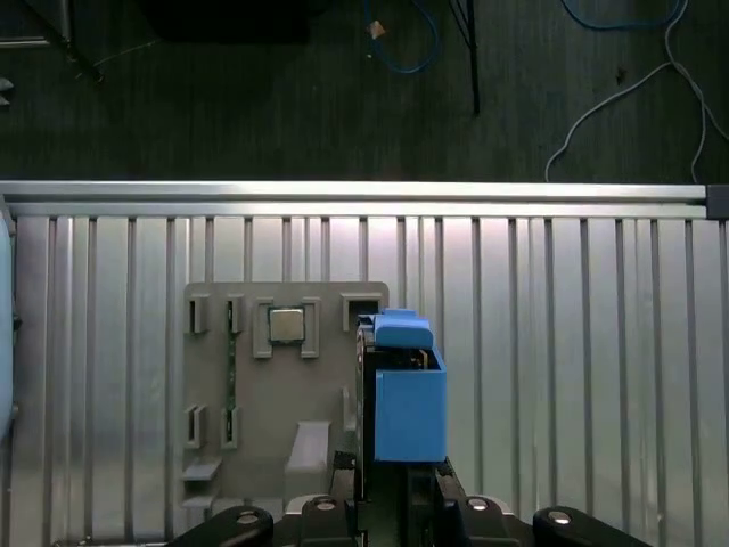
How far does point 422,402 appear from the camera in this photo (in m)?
0.123

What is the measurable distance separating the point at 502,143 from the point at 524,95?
0.162 m

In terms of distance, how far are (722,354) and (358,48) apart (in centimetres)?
120.7

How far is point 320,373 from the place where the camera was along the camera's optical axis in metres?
0.454

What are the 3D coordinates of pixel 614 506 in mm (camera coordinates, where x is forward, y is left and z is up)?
(473, -265, -242)

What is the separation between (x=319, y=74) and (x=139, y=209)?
1013 mm

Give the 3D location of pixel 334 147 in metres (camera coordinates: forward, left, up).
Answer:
(1.308, 0.089, 0.381)

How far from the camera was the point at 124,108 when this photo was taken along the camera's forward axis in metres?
1.294

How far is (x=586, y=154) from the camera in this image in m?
1.342

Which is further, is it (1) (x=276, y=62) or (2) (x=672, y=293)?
(1) (x=276, y=62)

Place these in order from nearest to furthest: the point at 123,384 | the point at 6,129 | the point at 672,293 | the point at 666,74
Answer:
the point at 123,384, the point at 672,293, the point at 6,129, the point at 666,74

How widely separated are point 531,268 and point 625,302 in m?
0.110

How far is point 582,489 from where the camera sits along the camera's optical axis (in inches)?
18.58

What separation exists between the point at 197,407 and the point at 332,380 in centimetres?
13.5

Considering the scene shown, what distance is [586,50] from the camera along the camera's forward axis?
4.429ft

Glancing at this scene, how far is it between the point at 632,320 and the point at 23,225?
64.4cm

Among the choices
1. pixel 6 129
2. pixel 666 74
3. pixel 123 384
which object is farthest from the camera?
pixel 666 74

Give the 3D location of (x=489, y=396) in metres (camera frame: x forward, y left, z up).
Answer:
(0.471, -0.130, -0.123)

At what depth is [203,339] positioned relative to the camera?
1.472 ft

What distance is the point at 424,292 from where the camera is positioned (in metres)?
0.472

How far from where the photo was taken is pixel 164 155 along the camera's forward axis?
50.79 inches

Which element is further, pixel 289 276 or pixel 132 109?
pixel 132 109

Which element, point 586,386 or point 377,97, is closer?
point 586,386
